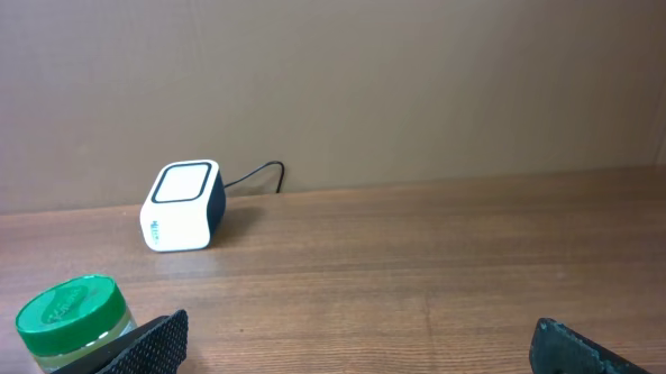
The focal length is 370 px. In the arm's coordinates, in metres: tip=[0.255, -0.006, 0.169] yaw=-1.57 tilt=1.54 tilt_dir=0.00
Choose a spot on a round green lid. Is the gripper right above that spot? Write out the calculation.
Round green lid: pixel (75, 310)
Going straight down, the gripper lands: below the image
Error right in the image ≈ -0.215 m
Error up in the image ≈ 0.130 m
Image right, in the arm's axes = (cos(yaw), sin(yaw)) = (cos(-1.57), sin(-1.57)) = (0.001, -1.000)
Image up, in the arm's axes = (-sin(yaw), cos(yaw)) = (1.000, 0.001)
Move = error right × image right + error up × image up = -0.215 × (0.001, -1.000) + 0.130 × (1.000, 0.001) = (0.130, 0.215) m
Goal = tip + move = (0.255, -0.006) + (0.130, 0.215) = (0.385, 0.209) m
Distance to move = √(0.130² + 0.215²) = 0.251 m
Lined up (within 0.02 m)? 0.251 ≥ 0.02, so no
